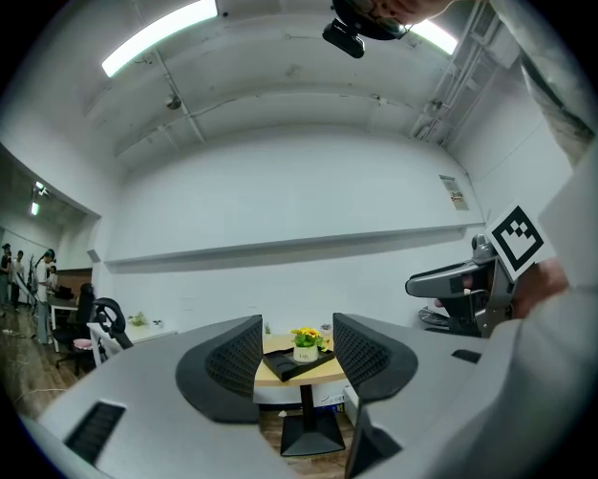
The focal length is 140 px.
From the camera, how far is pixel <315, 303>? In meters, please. Looks like 1.11 m.
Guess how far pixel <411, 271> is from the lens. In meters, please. Approximately 1.18 m.
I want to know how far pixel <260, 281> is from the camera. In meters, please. Depth: 1.17 m.
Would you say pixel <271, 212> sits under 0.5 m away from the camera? No
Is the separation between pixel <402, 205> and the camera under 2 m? Yes
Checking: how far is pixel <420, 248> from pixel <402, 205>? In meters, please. Somewhere around 0.50 m.
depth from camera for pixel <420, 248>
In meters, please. It's roughly 1.25 m from the lens.
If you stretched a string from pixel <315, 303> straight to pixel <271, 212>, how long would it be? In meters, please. About 0.85 m.
